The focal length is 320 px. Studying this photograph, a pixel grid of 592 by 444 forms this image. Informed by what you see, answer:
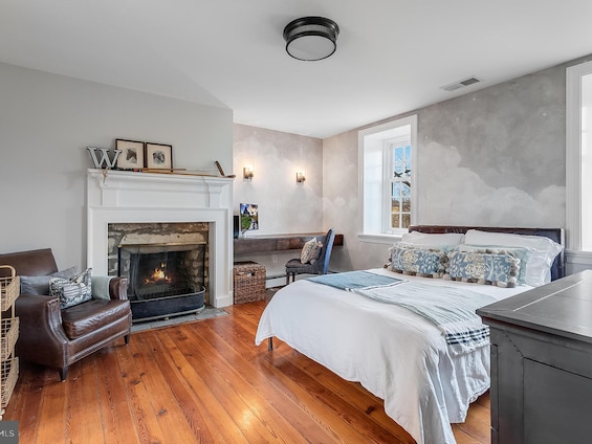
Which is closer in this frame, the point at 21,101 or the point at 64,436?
the point at 64,436

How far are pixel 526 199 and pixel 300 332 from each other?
260 centimetres

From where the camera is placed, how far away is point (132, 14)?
6.95 feet

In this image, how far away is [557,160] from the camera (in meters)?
3.02

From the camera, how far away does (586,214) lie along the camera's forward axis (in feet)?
9.60

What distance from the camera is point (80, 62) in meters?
2.78

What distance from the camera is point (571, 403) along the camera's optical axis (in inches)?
31.7

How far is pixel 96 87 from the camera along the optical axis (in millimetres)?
3207

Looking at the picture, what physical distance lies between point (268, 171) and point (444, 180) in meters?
2.50

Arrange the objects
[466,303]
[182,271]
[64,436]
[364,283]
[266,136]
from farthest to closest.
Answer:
[266,136] > [182,271] > [364,283] > [466,303] > [64,436]

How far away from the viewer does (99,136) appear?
10.6 feet

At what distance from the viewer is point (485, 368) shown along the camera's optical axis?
1884mm

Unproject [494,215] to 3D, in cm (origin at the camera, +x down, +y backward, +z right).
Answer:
(-7, -347, 208)

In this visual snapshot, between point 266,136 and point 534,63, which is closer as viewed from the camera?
point 534,63

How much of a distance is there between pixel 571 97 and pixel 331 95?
2.18 m

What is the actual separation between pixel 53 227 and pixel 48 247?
194 millimetres

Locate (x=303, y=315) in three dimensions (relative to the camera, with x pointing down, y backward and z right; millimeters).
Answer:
(690, -2355, 50)

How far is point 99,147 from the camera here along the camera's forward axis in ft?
10.6

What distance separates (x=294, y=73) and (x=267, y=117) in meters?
1.42

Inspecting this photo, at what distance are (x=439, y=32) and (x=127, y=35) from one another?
2.35 meters

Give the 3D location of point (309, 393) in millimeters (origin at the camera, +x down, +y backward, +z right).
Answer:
(1127, -2108, 86)

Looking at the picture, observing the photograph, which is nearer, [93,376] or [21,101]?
[93,376]

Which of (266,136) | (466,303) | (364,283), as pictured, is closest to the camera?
(466,303)
